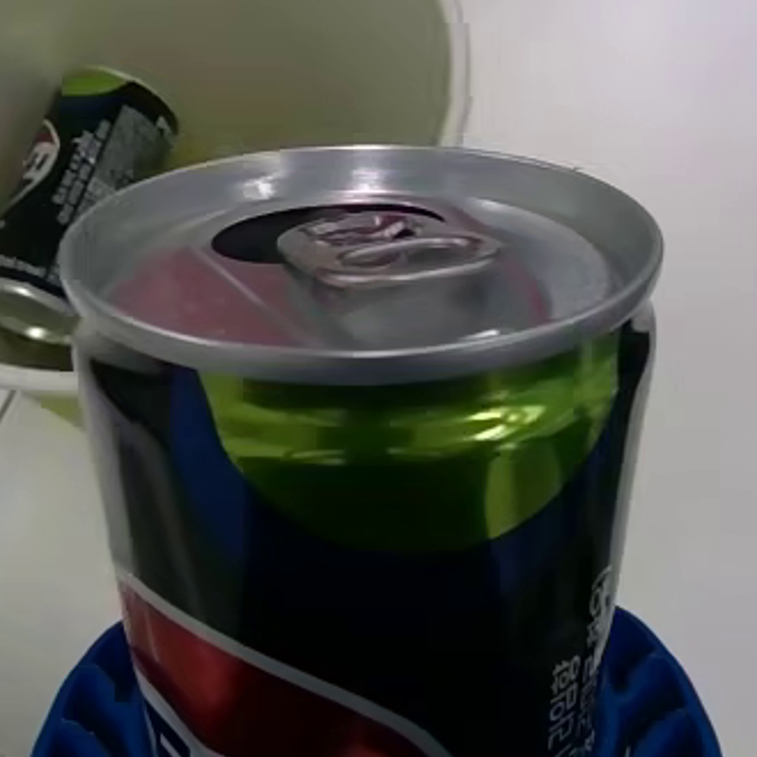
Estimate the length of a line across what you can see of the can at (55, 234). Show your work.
Physical size ≈ 10.4 cm
Edge pixels: (9, 328), (135, 78)
Apparent size = √((135 − 9)² + (328 − 78)²) = 280 px
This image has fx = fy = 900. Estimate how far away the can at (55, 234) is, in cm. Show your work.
Depth = focal length × physical size ÷ apparent size = 900 × 10.4 ÷ 280 = 33.4 cm
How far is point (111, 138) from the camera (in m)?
0.329
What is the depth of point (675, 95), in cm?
53.7
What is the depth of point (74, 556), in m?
0.430
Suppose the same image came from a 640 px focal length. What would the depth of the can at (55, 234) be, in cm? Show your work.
Depth = focal length × physical size ÷ apparent size = 640 × 10.4 ÷ 280 = 23.8 cm
